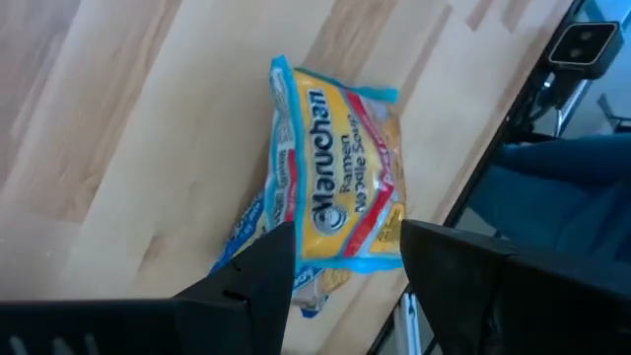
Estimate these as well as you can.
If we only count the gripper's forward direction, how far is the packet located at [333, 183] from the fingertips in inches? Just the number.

3.2

